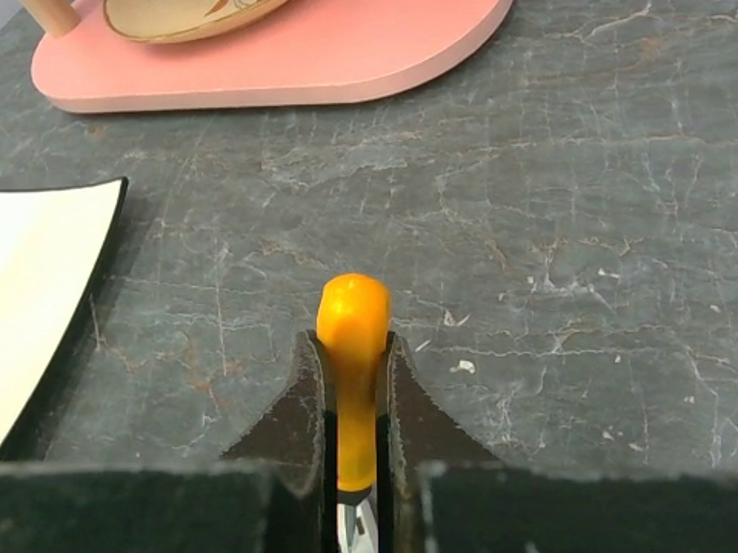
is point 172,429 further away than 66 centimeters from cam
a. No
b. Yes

a. No

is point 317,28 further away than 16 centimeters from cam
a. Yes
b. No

a. Yes

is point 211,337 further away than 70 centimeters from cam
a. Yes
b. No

b. No

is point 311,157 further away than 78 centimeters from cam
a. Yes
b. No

b. No

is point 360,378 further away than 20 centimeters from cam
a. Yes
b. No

b. No

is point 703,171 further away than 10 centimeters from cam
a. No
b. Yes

b. Yes

